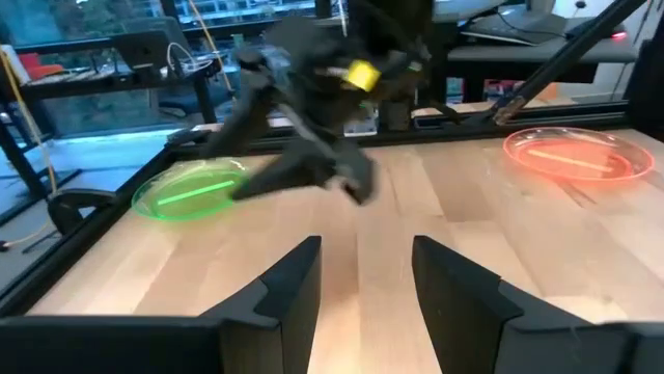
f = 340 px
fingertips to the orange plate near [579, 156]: 445 mm
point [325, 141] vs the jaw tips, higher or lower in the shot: higher
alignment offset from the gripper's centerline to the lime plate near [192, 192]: left 200 mm, then down 99 mm
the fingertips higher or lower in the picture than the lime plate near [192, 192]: lower
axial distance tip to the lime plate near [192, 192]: 318 mm
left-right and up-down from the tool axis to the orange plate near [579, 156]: right 303 mm, then down 50 mm
